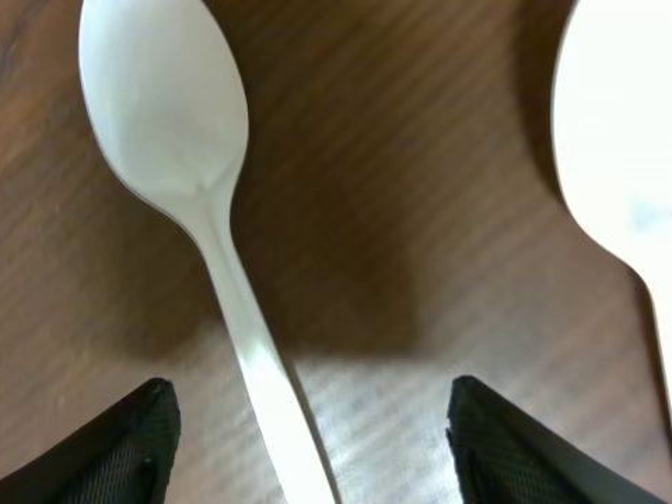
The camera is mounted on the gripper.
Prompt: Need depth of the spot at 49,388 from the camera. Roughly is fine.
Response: approximately 5 inches

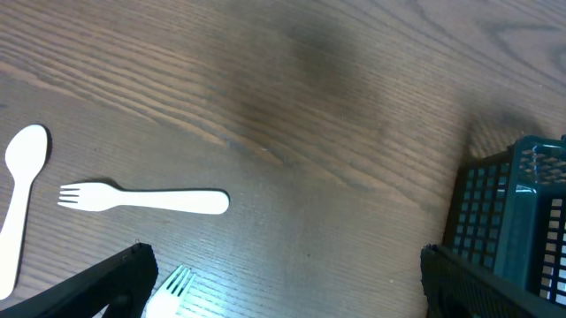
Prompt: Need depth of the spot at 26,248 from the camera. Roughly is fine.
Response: approximately 10 inches

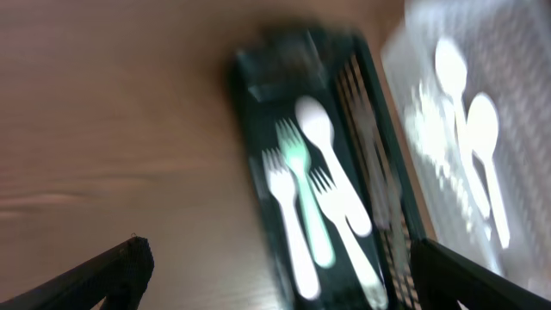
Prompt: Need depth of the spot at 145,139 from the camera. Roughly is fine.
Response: approximately 12 inches

